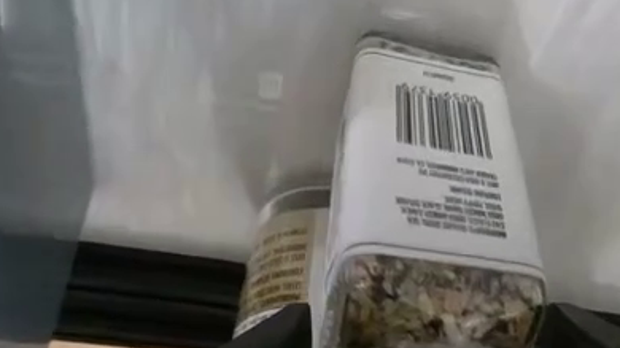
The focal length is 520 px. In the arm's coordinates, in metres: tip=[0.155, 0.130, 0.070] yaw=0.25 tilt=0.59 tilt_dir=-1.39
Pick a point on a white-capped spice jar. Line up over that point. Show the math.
White-capped spice jar: at (430, 293)
Going straight down, the gripper lands at: (436, 330)
Error right in the picture ≈ -0.002 m
Error up in the picture ≈ 0.020 m
Picture right, in the arm's axes = (cos(yaw), sin(yaw)) = (cos(0.25), sin(0.25)) = (0.969, 0.247)
Picture up, in the arm's axes = (-sin(yaw), cos(yaw)) = (-0.247, 0.969)
Move = error right × picture right + error up × picture up = -0.002 × (0.969, 0.247) + 0.020 × (-0.247, 0.969) = (-0.007, 0.019) m
New position = tip + move = (0.155, 0.130) + (-0.007, 0.019) = (0.148, 0.149) m
Length of the move = √((-0.007)² + 0.019²) = 0.02025 m
Lined up before the move (within 0.02 m)? 0.02025 ≥ 0.02, so no
